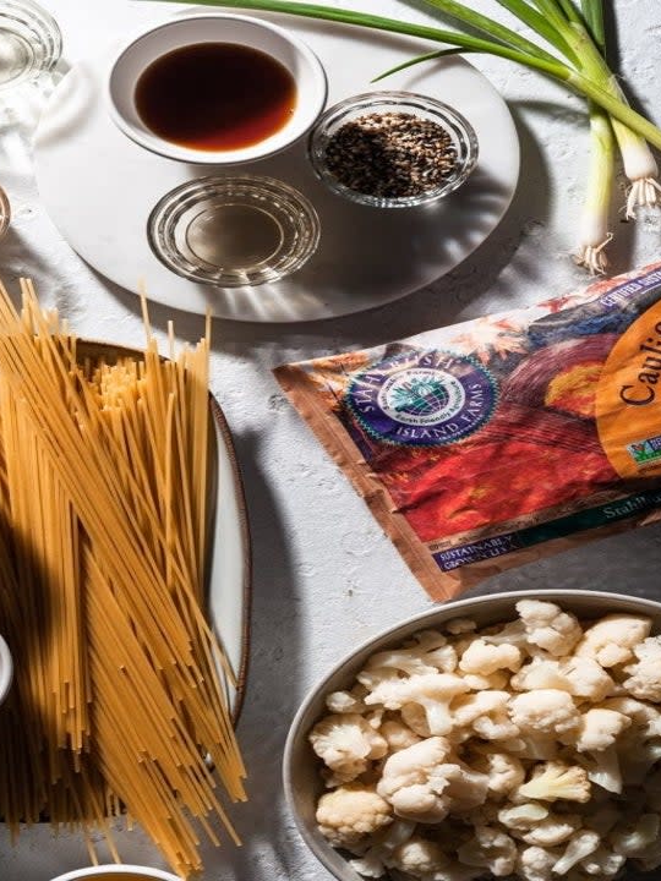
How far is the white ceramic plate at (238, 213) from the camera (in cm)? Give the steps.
Opposite edges: (33, 137), (509, 210)
True size: about 20.9 cm
Size in pixels = sqrt((509 - 33)^2 + (210 - 137)^2) = 482 px
Focal length: about 1850 px
Distance = focal length * true size / size in pixels = 1850 * 20.9 / 482 = 80.2 cm
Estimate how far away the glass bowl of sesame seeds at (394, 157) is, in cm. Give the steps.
Opposite edges: (309, 150), (479, 150)
True size: about 7.3 cm
Size in pixels = 479 - 309 = 170 px
Distance = focal length * true size / size in pixels = 1850 * 7.3 / 170 = 79.4 cm
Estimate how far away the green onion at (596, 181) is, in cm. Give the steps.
Opposite edges: (606, 115), (590, 273)
True size: about 6.9 cm
Size in pixels = sqrt((606 - 590)^2 + (273 - 115)^2) = 159 px
Distance = focal length * true size / size in pixels = 1850 * 6.9 / 159 = 80.3 cm
